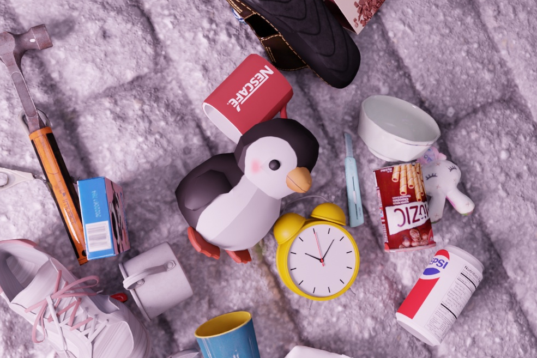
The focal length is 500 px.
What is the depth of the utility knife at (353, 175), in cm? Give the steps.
Edges: (348, 133), (357, 226)
Actual span parallel to the image plane: about 13.9 cm
Span in pixels = sqrt((357 - 348)^2 + (226 - 133)^2) = 93 px
Depth = focal length * actual span / span in pixels = 500 * 13.9 / 93 = 74.7 cm
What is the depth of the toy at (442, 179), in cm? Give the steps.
Edges: (425, 152), (442, 217)
Actual span parallel to the image plane: about 10.1 cm
Span in pixels = sqrt((442 - 425)^2 + (217 - 152)^2) = 67 px
Depth = focal length * actual span / span in pixels = 500 * 10.1 / 67 = 75.4 cm
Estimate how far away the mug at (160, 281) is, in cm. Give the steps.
Edges: (140, 253), (171, 308)
Actual span parallel to the image plane: about 7.9 cm
Span in pixels = sqrt((171 - 140)^2 + (308 - 253)^2) = 63 px
Depth = focal length * actual span / span in pixels = 500 * 7.9 / 63 = 62.7 cm
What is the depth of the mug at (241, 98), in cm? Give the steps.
Edges: (281, 72), (221, 132)
Actual span parallel to the image plane: about 11.6 cm
Span in pixels = sqrt((281 - 221)^2 + (132 - 72)^2) = 85 px
Depth = focal length * actual span / span in pixels = 500 * 11.6 / 85 = 68.2 cm
